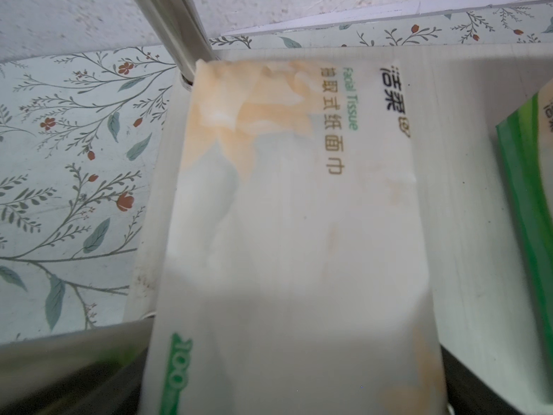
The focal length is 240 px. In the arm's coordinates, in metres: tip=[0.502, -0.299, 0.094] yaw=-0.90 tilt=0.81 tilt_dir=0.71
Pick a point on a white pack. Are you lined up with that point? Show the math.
White pack: pixel (289, 211)
Where the gripper would land if lowered straight down: (305, 314)
Gap right in the picture ≈ -0.001 m
Gap up in the picture ≈ 0.037 m
Picture right, in the arm's axes = (cos(yaw), sin(yaw)) = (cos(-0.90), sin(-0.90)) = (0.622, -0.783)
Picture up, in the arm's axes = (-sin(yaw), cos(yaw)) = (0.783, 0.622)
Move = gap right × picture right + gap up × picture up = -0.001 × (0.622, -0.783) + 0.037 × (0.783, 0.622) = (0.028, 0.024) m
Target = tip + move = (0.502, -0.299) + (0.028, 0.024) = (0.530, -0.275) m
Length of the move = √(0.028² + 0.024²) = 0.037 m
Lined up (within 0.02 m)? 0.037 ≥ 0.02, so no
